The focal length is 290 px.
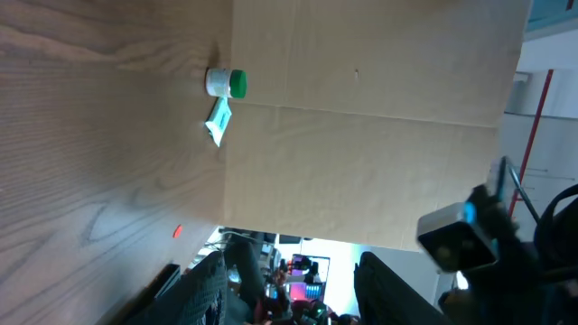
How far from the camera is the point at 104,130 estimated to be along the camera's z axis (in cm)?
36.9

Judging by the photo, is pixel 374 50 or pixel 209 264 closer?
pixel 209 264

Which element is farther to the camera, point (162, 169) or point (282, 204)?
point (282, 204)

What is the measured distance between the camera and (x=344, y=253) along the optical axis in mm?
2287

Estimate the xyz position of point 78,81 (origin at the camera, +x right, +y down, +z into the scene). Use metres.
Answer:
(-0.236, -0.090, 0.322)

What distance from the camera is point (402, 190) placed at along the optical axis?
83.2 centimetres

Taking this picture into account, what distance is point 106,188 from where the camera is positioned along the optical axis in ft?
1.25

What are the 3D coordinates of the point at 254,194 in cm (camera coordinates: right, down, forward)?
(-11.1, 9.5, 88.7)

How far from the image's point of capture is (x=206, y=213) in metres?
0.76

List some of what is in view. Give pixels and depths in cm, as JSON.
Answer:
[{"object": "green-capped bottle", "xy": [226, 83], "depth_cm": 64.5}, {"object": "blue light", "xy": [469, 212], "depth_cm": 20.3}]

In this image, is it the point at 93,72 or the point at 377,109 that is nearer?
the point at 93,72

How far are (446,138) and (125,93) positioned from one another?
75.1 centimetres

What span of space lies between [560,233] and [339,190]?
62.7cm

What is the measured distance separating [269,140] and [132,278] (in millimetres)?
503

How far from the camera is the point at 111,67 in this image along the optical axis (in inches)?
14.58

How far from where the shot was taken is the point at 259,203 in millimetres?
890

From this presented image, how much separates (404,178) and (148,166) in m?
0.65

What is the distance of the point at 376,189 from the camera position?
2.766 ft
